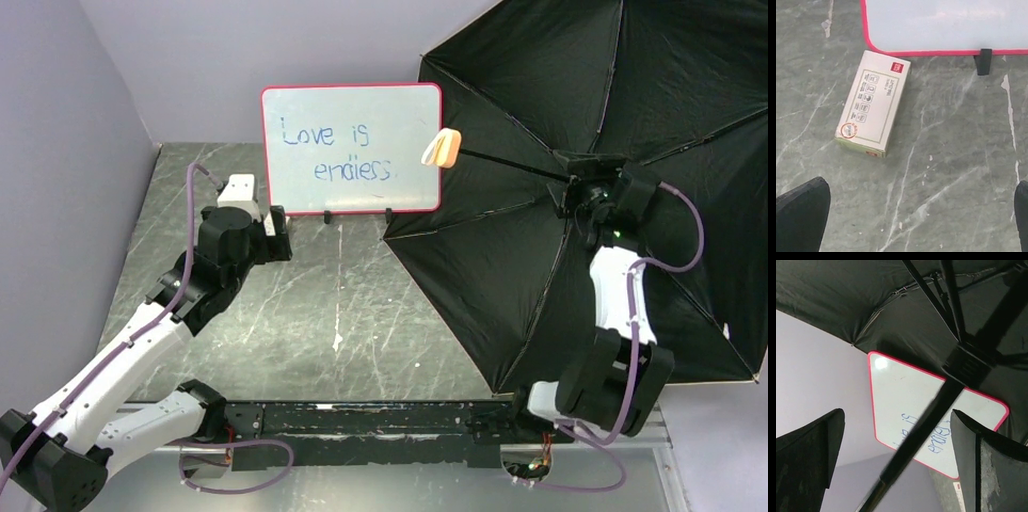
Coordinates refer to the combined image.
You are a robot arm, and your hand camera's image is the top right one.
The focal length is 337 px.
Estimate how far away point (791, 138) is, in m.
0.38
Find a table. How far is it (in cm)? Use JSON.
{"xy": [921, 197], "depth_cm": 37.4}
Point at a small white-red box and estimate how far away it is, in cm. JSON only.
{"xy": [875, 103], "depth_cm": 36.4}
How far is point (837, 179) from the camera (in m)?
0.37
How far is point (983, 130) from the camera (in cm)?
40.4
